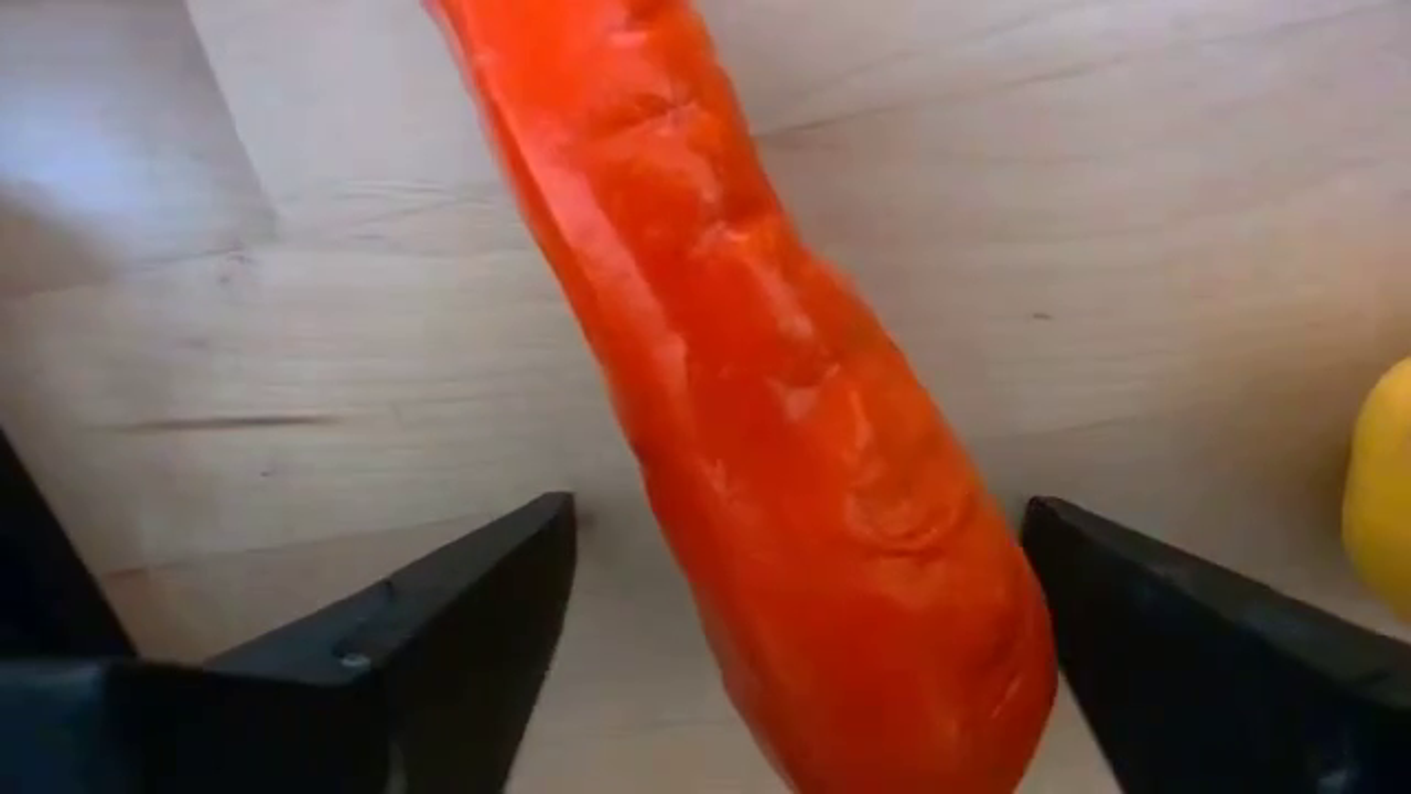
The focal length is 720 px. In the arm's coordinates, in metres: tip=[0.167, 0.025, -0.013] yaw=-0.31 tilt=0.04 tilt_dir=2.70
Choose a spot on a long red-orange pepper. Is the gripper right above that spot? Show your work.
Long red-orange pepper: pixel (869, 603)
Going straight down, the gripper lands at: (778, 529)
Gap right in the image ≈ 0.007 m
Gap up in the image ≈ 0.012 m, after correcting for the viewing angle (in raw pixels, the point is below the landing spot)
Image right, in the arm's axes = (cos(yaw), sin(yaw)) = (cos(-0.31), sin(-0.31)) = (0.952, -0.305)
Image up, in the arm's axes = (-sin(yaw), cos(yaw)) = (0.305, 0.952)
Move = gap right * image right + gap up * image up = 0.007 * (0.952, -0.305) + 0.012 * (0.305, 0.952) = (0.010, 0.009) m
Goal = tip + move = (0.167, 0.025) + (0.010, 0.009) = (0.177, 0.034) m
Distance to move = sqrt(0.010^2 + 0.009^2) = 0.013 m
Lined up (within 0.02 m)? 0.013 < 0.02, so yes
